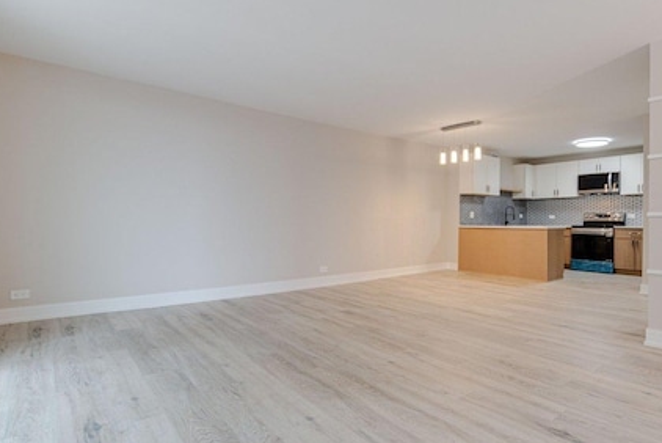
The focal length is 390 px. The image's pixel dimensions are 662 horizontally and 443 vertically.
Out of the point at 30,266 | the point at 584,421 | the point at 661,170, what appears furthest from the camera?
the point at 30,266

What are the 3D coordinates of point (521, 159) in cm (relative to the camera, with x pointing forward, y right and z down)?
(888, 474, -152)

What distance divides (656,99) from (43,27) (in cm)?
505

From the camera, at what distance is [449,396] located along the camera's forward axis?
84.1 inches

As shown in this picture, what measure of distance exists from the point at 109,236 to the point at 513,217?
8.12 metres

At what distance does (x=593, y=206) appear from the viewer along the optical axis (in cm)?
779

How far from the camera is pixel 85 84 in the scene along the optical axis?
4577 mm

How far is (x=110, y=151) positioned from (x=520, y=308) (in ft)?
16.1

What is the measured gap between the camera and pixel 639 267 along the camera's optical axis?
631 centimetres

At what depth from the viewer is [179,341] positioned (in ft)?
11.3

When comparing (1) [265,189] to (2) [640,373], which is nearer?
(2) [640,373]

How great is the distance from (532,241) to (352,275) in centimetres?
319

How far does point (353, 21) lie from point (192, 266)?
351cm

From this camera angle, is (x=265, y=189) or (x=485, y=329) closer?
(x=485, y=329)

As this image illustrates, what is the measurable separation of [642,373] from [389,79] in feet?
11.4

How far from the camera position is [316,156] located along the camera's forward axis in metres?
6.08

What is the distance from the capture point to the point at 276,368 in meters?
2.72

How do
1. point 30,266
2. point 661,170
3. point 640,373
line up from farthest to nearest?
point 30,266, point 661,170, point 640,373

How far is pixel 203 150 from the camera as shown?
17.0ft

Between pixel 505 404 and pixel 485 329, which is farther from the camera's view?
pixel 485 329

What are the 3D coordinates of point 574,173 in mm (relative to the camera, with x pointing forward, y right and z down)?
(7763, 5411, -1052)

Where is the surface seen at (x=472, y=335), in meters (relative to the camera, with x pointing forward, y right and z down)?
(3.26, 1.28, 1.02)

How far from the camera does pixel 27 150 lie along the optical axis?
4329 mm
